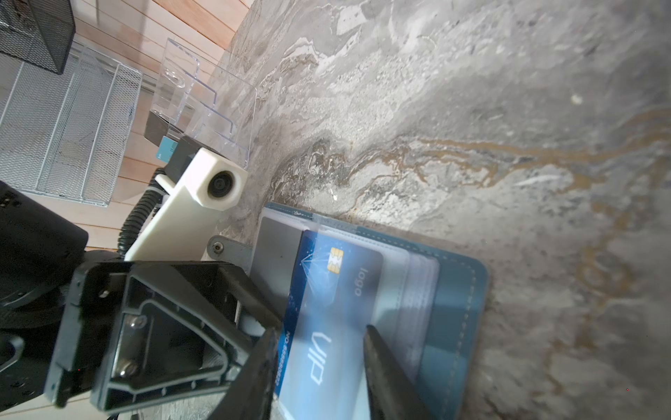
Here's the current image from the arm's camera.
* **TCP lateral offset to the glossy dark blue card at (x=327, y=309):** 0.005 metres right
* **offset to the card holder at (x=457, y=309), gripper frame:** 0.048 metres right; 0.022 metres up; 0.006 metres back
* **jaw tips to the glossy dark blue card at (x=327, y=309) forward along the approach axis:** 0.019 metres
